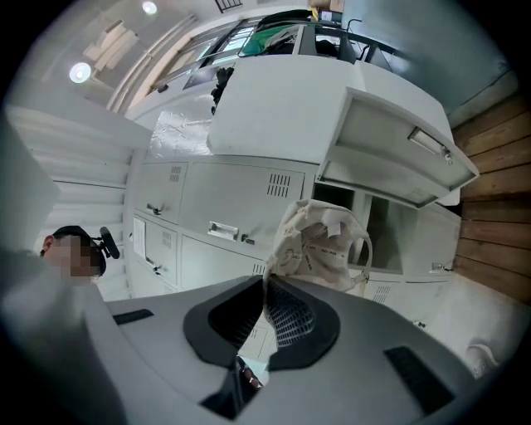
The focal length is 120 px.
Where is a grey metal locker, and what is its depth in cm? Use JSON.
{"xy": [246, 199], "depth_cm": 38.8}
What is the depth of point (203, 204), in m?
0.420
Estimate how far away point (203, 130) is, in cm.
51.4
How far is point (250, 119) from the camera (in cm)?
33.6
